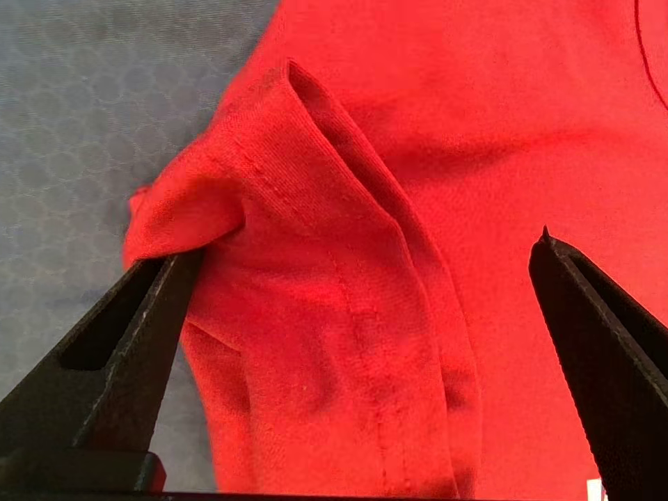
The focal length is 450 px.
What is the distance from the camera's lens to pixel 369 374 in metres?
0.111

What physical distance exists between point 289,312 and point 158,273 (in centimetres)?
3.3

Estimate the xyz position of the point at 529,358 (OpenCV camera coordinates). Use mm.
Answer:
(62, 34, 141)

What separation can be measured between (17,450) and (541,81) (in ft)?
0.473

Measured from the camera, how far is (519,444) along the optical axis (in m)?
0.143

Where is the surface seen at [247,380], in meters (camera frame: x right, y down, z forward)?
(-0.022, 0.033, 0.114)

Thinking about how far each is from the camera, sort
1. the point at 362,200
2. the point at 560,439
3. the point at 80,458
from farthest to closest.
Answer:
the point at 560,439 > the point at 362,200 > the point at 80,458

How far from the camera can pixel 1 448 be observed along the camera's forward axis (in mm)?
59

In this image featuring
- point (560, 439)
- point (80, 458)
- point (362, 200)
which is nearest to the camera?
point (80, 458)

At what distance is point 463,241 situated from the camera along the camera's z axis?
0.439 ft

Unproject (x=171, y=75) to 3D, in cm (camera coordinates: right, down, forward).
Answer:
(-4.1, -4.4, 11.3)

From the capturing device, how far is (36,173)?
0.359ft

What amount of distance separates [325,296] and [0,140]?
87 mm

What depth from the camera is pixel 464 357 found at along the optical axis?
0.438 feet

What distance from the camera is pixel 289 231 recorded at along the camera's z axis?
10.6 cm

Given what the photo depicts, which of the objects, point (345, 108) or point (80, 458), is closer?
point (80, 458)

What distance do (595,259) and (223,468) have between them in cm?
13.0

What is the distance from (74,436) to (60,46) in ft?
0.304

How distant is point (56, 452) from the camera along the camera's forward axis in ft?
0.197

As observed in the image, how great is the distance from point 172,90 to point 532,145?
10.1 centimetres

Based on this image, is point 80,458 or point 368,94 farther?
point 368,94

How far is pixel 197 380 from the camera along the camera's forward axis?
4.73 inches
